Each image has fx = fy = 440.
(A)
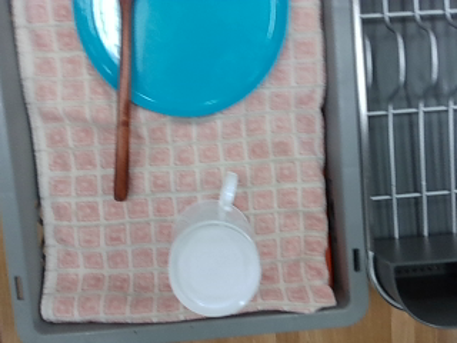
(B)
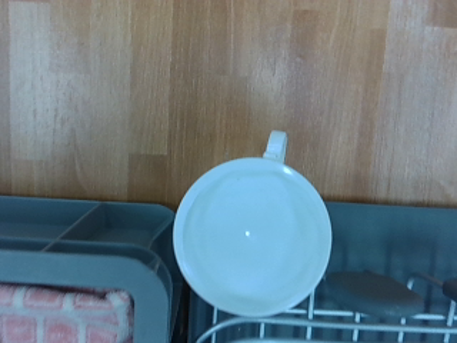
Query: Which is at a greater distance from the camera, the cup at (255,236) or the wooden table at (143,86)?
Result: the wooden table
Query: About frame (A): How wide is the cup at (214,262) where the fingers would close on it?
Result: approximately 62 millimeters
